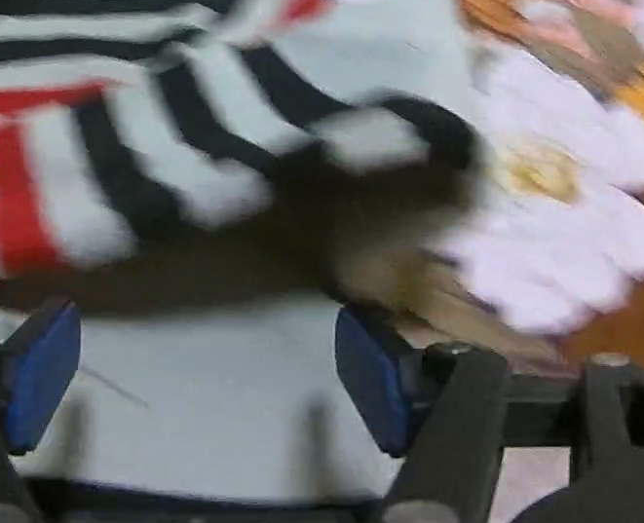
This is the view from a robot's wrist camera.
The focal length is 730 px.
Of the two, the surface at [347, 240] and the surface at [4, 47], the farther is the surface at [4, 47].
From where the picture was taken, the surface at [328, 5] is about 340 mm away.
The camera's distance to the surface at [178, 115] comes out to 264 mm.
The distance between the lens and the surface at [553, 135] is 298 mm.
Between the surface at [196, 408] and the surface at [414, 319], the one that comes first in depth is the surface at [196, 408].
